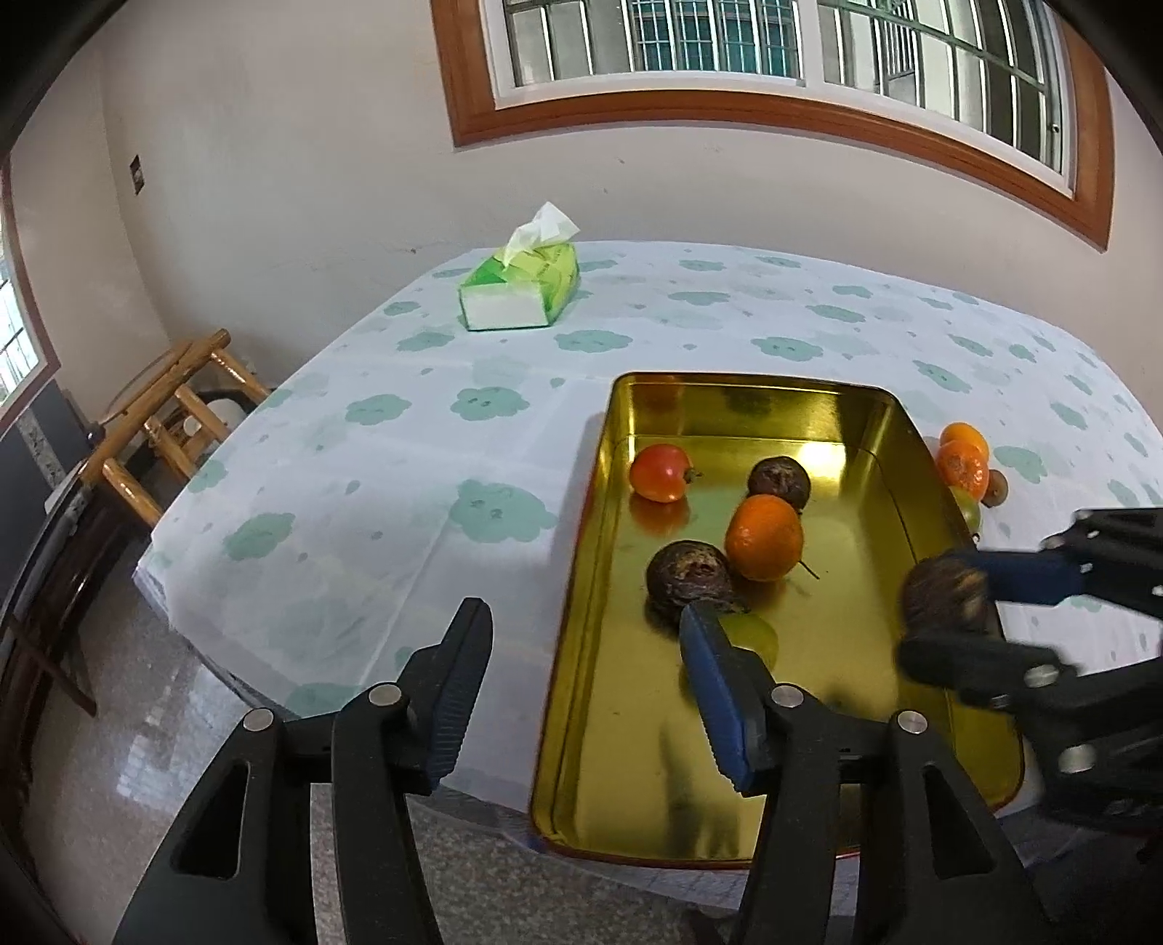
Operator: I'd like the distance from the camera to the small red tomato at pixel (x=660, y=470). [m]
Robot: 0.227 m.
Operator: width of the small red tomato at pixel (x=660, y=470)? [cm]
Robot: 3.1 cm.
